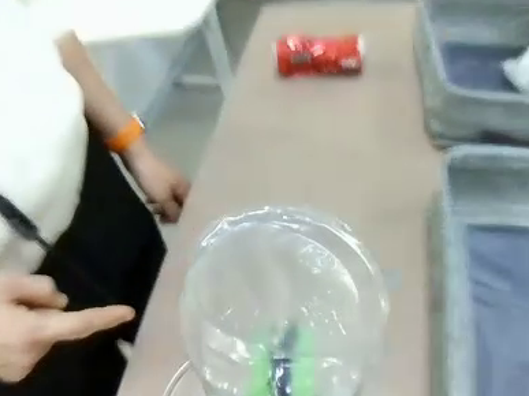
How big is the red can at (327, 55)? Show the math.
Real span ≈ 12.1 cm
Endpoints: (276, 55), (362, 55)
Span in the image = 362 - 276 = 86 px
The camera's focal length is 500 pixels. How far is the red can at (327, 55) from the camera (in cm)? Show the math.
Distance = focal length × real span / span in the image = 500 × 12.1 / 86 = 70.3 cm
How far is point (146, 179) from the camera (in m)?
0.636
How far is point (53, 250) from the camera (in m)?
0.472
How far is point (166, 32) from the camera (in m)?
0.897
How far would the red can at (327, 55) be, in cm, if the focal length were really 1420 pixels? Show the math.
Distance = focal length × real span / span in the image = 1420 × 12.1 / 86 = 199.8 cm
